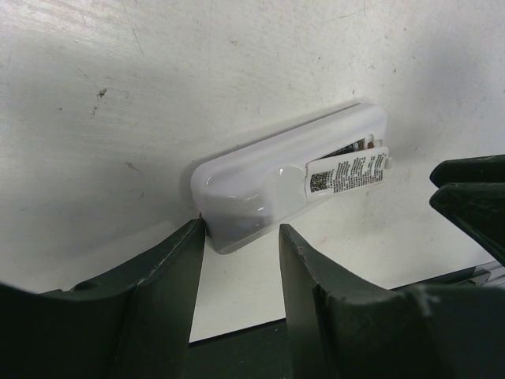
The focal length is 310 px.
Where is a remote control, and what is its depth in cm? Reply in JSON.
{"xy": [267, 177], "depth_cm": 14.6}
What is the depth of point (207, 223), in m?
0.143
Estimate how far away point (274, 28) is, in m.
0.147
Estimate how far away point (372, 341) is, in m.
0.043
